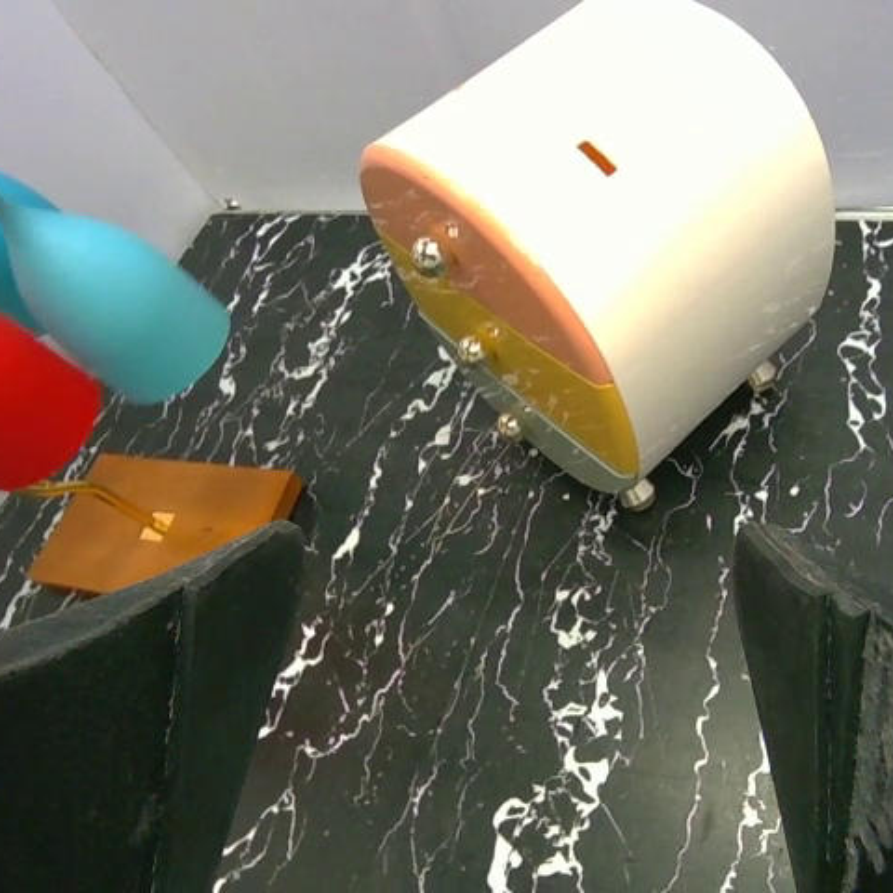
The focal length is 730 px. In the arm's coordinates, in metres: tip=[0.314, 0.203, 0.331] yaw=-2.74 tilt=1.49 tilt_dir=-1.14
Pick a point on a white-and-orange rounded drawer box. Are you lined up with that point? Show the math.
White-and-orange rounded drawer box: at (605, 218)
Going straight down, the gripper lands at: (699, 798)
Gap right in the picture ≈ 0.011 m (as if seen from straight overhead; perspective puts the point's pixel left of the landing spot)
Gap up in the picture ≈ 0.198 m
Picture right, in the arm's axes = (cos(yaw), sin(yaw)) = (cos(-2.74), sin(-2.74)) = (-0.920, -0.391)
Picture up, in the arm's axes = (-sin(yaw), cos(yaw)) = (0.391, -0.920)
Move = gap right × picture right + gap up × picture up = 0.011 × (-0.920, -0.391) + 0.198 × (0.391, -0.920) = (0.067, -0.186) m
Goal = tip + move = (0.314, 0.203) + (0.067, -0.186) = (0.381, 0.017) m
Length of the move = √(0.067² + (-0.186)²) = 0.198 m
Lined up (within 0.02 m)? 0.198 ≥ 0.02, so no
